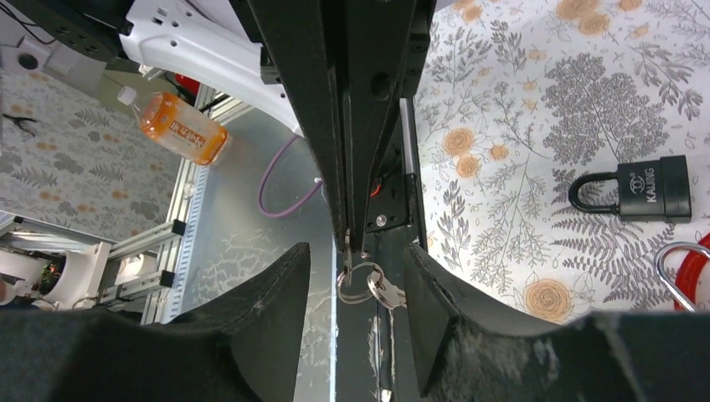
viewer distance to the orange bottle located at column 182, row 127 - 0.694 m
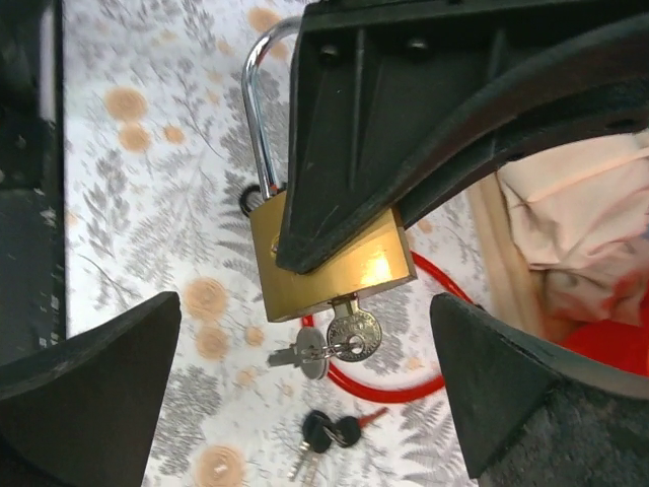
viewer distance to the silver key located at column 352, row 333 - 0.148 m
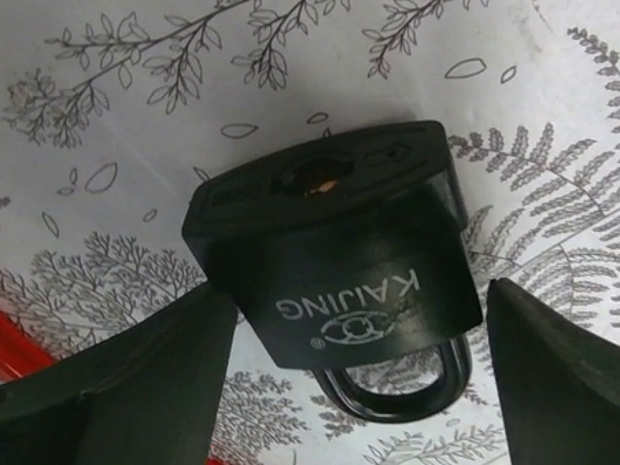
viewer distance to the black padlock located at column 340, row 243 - 0.114 m
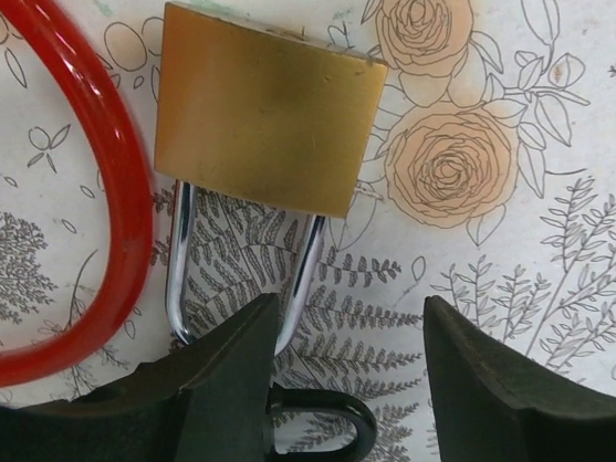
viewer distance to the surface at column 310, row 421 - 0.194 m
